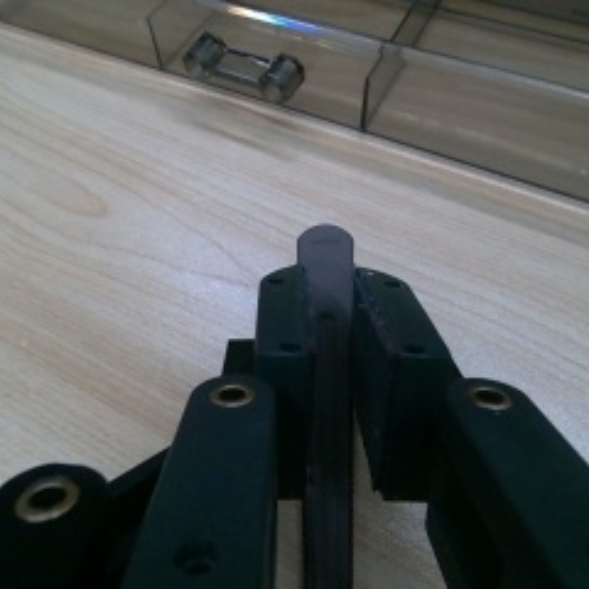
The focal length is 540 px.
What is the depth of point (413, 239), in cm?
13.7
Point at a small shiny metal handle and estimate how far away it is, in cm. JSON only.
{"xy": [273, 77], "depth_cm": 14.5}
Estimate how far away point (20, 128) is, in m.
0.165
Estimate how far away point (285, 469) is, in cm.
7.4
